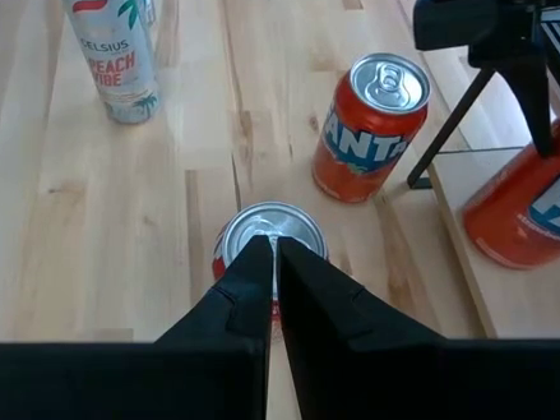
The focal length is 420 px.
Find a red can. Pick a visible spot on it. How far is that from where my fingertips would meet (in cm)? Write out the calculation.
Where the fingertips would meet: pixel (282, 258), depth ≈ 10.9 cm
Red can: pixel (376, 118), depth ≈ 26.7 cm
Ahead = object depth − fingertip depth = 26.7 − 10.9 = 15.8 cm
Right of the fingertips ≈ 7.6 cm
Down from the fingertips ≈ -6.3 cm
Distance = √(ahead² + right² + down²) = √(15.8² + 7.6² + (-6.3)²) = 18.6 cm
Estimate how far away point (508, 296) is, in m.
0.285
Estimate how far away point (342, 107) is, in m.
0.284
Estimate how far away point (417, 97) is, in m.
0.273
